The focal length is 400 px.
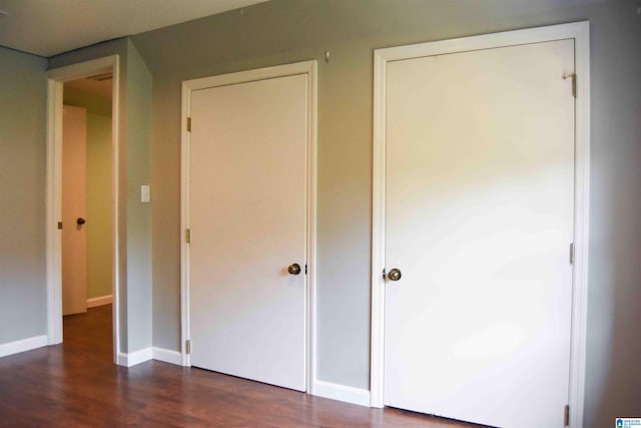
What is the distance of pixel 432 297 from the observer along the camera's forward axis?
2336 millimetres

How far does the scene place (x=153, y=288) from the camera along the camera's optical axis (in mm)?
3258

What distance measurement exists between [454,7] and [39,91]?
3.50m

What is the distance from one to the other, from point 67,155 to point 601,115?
5.01 m

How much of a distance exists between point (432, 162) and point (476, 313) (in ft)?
2.92

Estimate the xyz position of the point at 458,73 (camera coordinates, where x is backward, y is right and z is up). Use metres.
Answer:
(-2.27, 0.78, 0.80)

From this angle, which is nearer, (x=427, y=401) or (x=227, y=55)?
(x=427, y=401)

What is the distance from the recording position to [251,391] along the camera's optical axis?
271 centimetres

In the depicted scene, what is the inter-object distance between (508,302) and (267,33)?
2214 mm

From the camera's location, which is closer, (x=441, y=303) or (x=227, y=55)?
(x=441, y=303)

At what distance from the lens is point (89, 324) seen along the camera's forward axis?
4.23 meters

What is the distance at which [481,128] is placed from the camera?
2.23 metres

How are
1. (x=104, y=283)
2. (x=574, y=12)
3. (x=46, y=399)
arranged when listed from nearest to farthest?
(x=574, y=12)
(x=46, y=399)
(x=104, y=283)

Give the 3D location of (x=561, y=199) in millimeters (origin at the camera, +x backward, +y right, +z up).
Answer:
(-2084, 1260, 73)

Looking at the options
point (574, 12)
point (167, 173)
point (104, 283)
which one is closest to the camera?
point (574, 12)

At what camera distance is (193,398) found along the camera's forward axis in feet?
8.54

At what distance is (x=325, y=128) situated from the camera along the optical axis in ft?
8.54

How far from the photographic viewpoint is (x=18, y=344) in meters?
3.39

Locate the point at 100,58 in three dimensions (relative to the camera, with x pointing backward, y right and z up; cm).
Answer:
(-323, -179, 126)

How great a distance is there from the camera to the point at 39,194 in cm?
354

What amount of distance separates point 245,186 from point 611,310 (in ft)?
7.48

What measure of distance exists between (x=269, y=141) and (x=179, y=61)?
1.03 metres

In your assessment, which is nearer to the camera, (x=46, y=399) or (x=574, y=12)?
(x=574, y=12)
